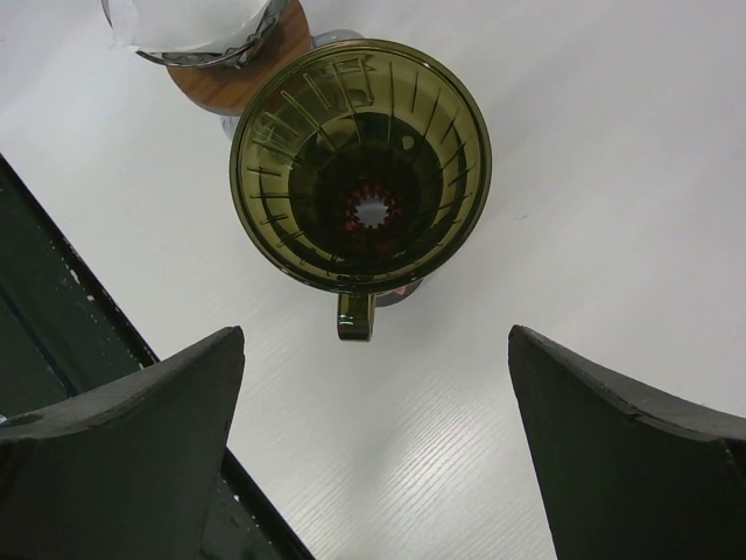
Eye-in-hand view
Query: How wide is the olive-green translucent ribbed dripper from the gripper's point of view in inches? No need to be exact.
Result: Just about 4 inches.
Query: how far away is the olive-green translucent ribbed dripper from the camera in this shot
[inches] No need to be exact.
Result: I'd estimate 10 inches.
